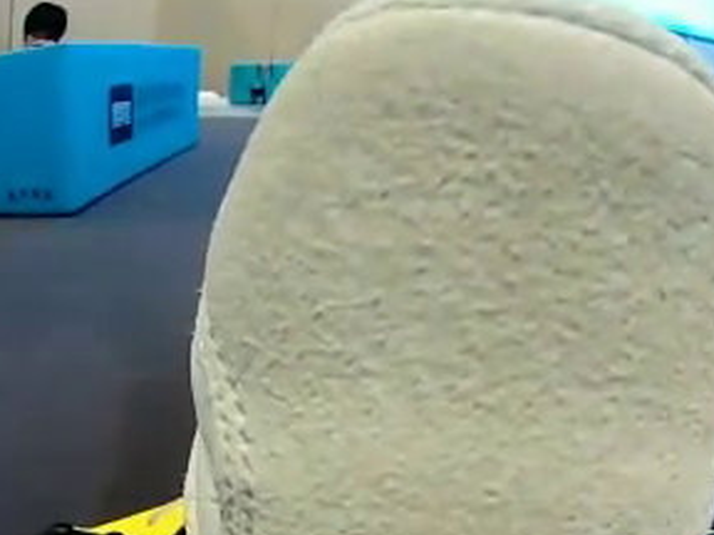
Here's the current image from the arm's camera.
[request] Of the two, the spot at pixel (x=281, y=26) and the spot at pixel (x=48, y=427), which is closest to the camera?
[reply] Should be the spot at pixel (x=48, y=427).
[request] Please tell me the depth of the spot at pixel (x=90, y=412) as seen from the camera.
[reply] Approximately 17.2 cm.
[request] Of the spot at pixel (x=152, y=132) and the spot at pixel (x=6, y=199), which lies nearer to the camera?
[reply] The spot at pixel (x=6, y=199) is nearer.
